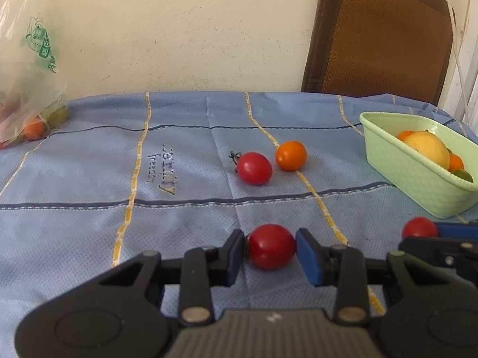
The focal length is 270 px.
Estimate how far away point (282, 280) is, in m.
0.153
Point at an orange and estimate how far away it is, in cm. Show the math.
Location: (292, 152)
Edges: (274, 155), (307, 155)
Apparent size = 307 - 274 = 33 px
Physical size: about 3.2 cm
Depth = focal length * physical size / apparent size = 270 * 3.2 / 33 = 26.2 cm
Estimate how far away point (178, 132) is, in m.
0.312
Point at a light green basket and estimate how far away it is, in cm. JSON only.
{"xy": [439, 192], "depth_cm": 21.2}
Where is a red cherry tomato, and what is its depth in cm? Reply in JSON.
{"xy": [270, 243], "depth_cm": 14.6}
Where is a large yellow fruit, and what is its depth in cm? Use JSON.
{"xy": [426, 142], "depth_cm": 24.2}
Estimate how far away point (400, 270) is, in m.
0.080
